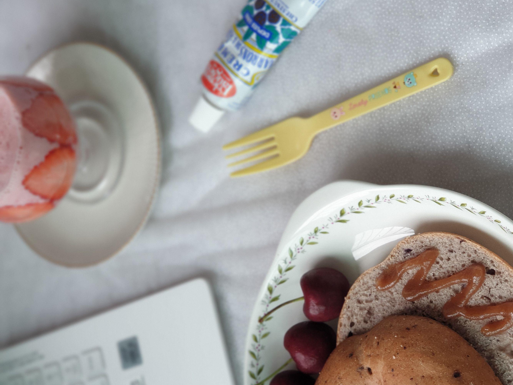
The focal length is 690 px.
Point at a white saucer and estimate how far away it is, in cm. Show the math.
Pixel: (136, 170)
Edges: (93, 264), (107, 49)
Size in pixels = sqrt((107 - 93)^2 + (264 - 49)^2) = 215 px
Real size ≈ 12.7 cm
Depth = focal length * real size / size in pixels = 690 * 12.7 / 215 = 40.8 cm
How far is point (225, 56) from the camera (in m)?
0.368
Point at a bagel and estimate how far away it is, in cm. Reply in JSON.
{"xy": [499, 348], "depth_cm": 31.3}
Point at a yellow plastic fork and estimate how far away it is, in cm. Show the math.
Pixel: (306, 128)
Edges: (229, 165), (451, 64)
Size in pixels = sqrt((451 - 229)^2 + (165 - 64)^2) = 244 px
Real size ≈ 13.1 cm
Depth = focal length * real size / size in pixels = 690 * 13.1 / 244 = 37.0 cm
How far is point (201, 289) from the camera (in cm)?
39.8
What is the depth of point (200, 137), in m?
0.403
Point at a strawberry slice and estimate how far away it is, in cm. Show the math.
Pixel: (50, 119)
Edges: (32, 102), (75, 143)
Size in pixels = sqrt((75 - 32)^2 + (143 - 102)^2) = 59 px
Real size ≈ 3.1 cm
Depth = focal length * real size / size in pixels = 690 * 3.1 / 59 = 36.3 cm
